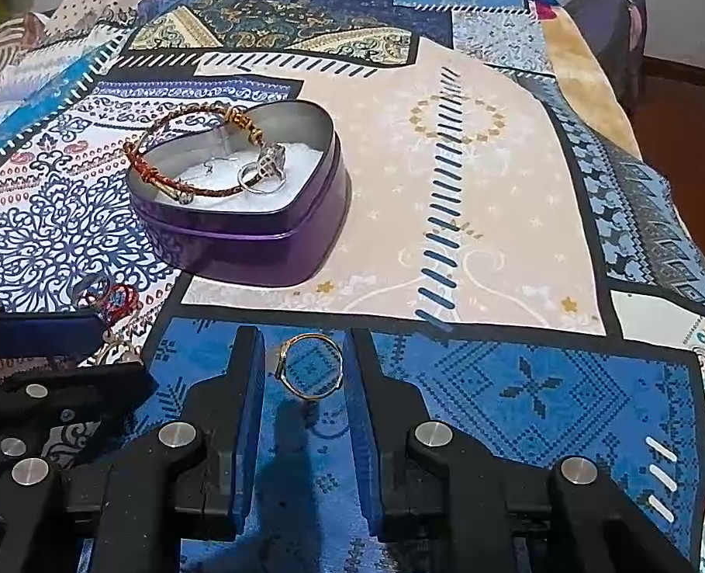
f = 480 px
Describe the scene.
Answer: A black two-jawed gripper reaches over a patchwork-patterned cloth, with a gold ring between its jaws. Beyond it sits an open purple heart-shaped tin holding a bracelet and a silver-coloured ring on white padding. More small jewelry-like items lie at the left, partly hidden by the gripper.
Check the photo: how much farther is the spot at column 240, row 15 than the purple heart-shaped tin at column 250, row 248?
Answer: 6.8 inches more distance.
Of the spot at column 572, row 103 and the spot at column 130, row 134, which one is farther from the camera?
Answer: The spot at column 572, row 103 is further.
Any idea how far the purple heart-shaped tin at column 250, row 248 is from the spot at column 572, row 103?
Answer: That's roughly 17.2 inches.
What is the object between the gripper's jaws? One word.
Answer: Ring
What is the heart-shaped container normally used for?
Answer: Holding small items
